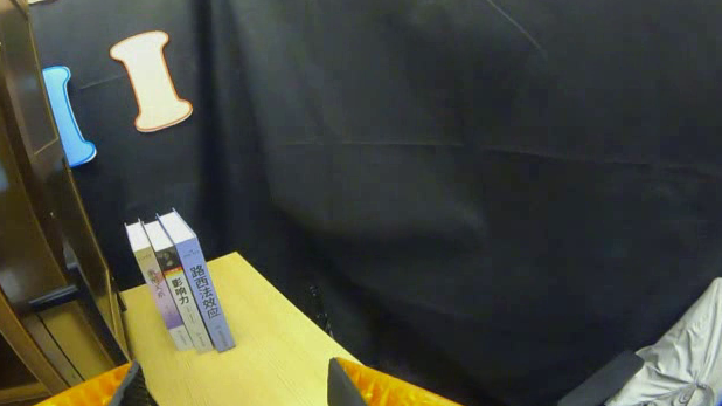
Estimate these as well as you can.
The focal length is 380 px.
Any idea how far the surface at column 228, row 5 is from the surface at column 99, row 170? Around 65.4cm, point to point.
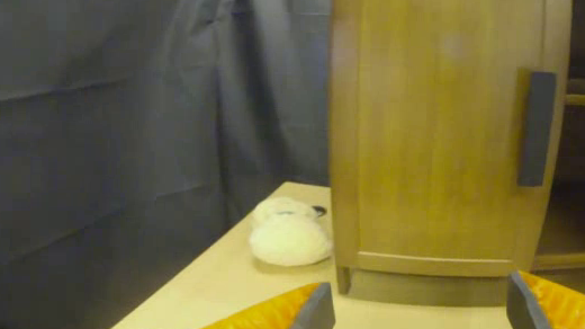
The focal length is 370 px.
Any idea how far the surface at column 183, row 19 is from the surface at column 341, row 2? Around 117.5cm, point to point.
